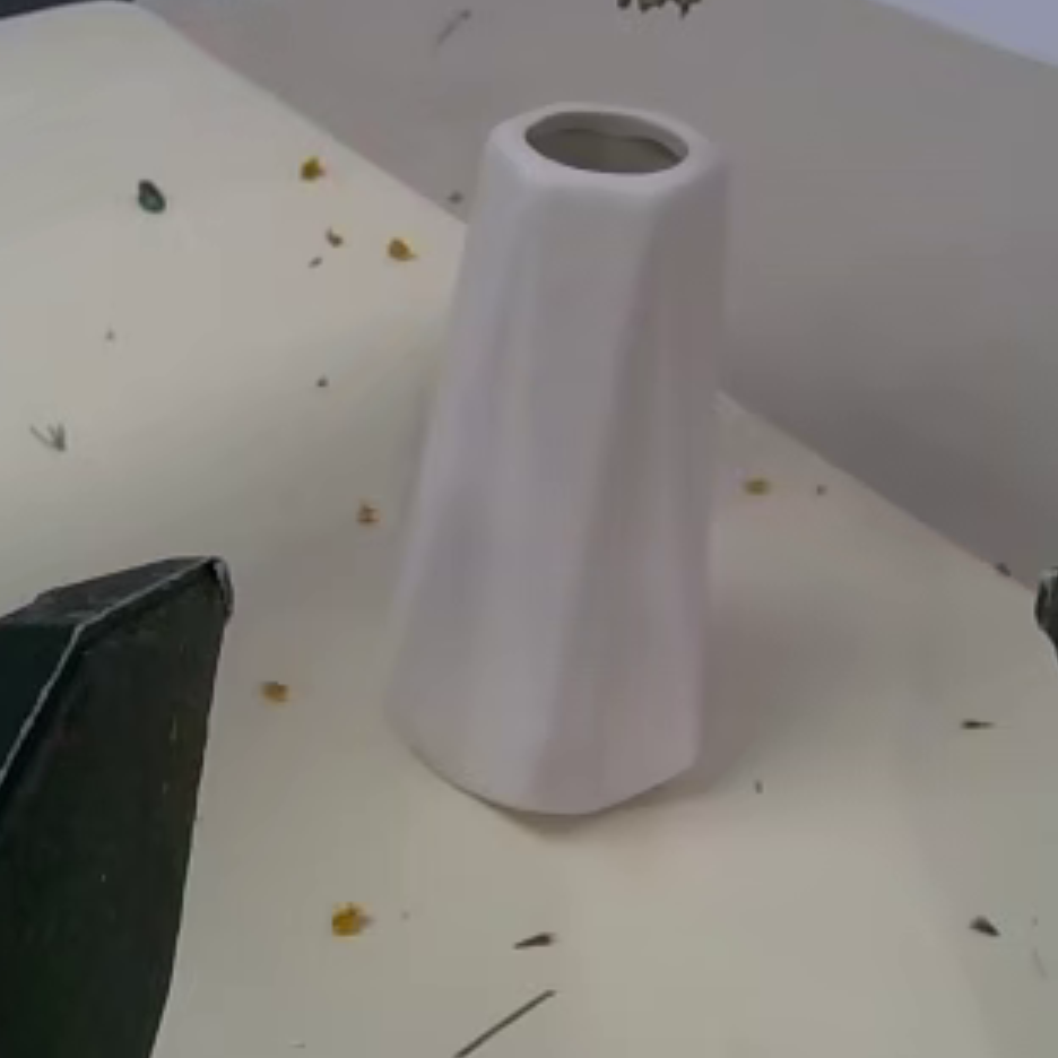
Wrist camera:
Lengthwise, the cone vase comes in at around 5.8 in.
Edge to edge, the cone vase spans 2.4 in.
